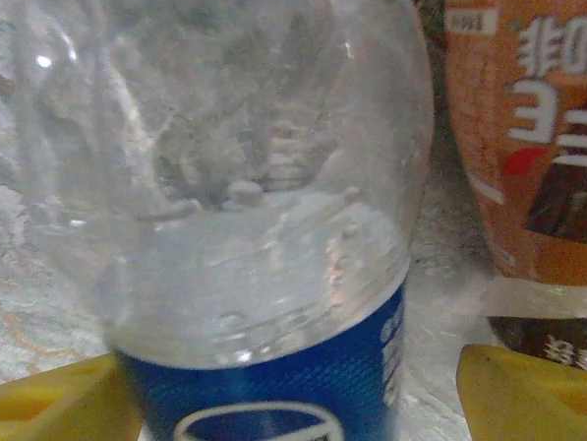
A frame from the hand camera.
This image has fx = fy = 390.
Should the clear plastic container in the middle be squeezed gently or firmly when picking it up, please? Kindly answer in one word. Gently
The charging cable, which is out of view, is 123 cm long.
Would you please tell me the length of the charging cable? 123 cm
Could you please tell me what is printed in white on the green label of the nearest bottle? The label on the nearest bottle is actually blue, with a white oval outline on it.
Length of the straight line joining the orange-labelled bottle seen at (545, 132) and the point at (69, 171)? 0.106 metres
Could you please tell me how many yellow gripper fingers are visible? Two
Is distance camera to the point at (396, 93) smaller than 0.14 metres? yes
